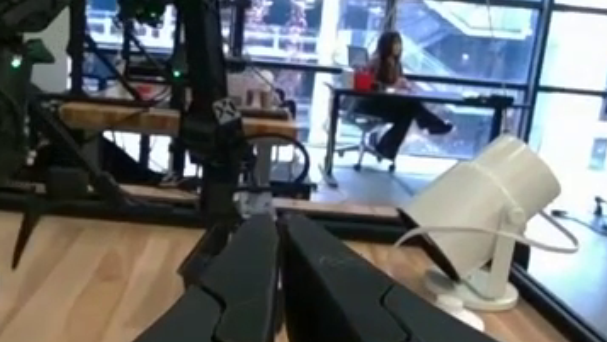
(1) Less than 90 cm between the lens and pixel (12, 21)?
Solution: Yes
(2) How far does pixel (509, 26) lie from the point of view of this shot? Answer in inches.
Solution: The camera is 166.8 in from pixel (509, 26).
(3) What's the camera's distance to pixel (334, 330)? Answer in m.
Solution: I'd say 0.071 m.
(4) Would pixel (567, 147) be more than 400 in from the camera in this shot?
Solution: No
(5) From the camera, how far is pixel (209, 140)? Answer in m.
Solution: 0.719 m, roughly.
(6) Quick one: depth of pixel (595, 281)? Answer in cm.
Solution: Roughly 294.7 cm from the viewpoint.
